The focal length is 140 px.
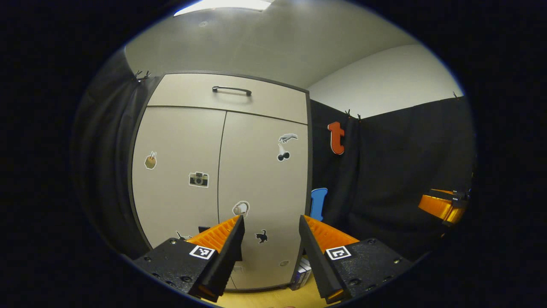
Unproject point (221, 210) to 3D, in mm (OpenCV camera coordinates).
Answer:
(-134, 161, 311)

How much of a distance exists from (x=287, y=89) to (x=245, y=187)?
40.6 cm

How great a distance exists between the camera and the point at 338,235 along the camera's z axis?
0.283 ft

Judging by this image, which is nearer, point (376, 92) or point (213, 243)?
point (213, 243)

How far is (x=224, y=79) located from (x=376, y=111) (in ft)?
5.429

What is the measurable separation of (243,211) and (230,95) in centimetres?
39.2

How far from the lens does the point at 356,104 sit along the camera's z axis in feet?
4.698

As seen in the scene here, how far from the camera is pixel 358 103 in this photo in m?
1.406

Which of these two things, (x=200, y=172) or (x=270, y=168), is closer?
(x=200, y=172)

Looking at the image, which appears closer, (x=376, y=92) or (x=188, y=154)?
(x=188, y=154)

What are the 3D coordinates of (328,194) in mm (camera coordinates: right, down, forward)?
(424, 333, 950)

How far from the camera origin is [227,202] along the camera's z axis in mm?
321

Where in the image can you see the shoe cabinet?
[222, 180]

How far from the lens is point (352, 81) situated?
1.384 m

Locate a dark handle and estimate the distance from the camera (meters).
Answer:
(247, 92), 0.388 meters

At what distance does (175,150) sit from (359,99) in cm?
193.5

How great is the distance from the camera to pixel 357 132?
104.9cm

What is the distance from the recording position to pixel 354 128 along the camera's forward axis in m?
1.045

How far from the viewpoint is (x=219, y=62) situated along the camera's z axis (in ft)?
4.547
